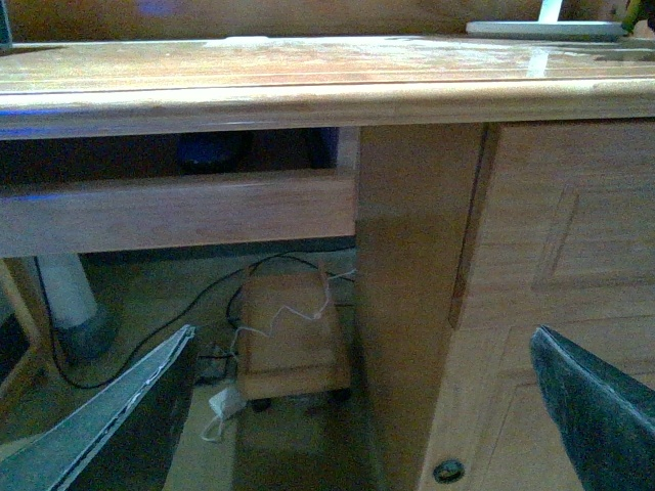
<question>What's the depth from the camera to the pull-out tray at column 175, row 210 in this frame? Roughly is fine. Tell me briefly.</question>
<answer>About 29cm from the camera.</answer>
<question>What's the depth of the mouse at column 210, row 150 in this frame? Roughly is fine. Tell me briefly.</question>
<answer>About 30cm from the camera.</answer>
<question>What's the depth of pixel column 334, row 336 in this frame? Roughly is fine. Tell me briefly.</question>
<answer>About 114cm from the camera.</answer>
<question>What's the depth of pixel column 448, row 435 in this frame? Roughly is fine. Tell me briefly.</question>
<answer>About 49cm from the camera.</answer>
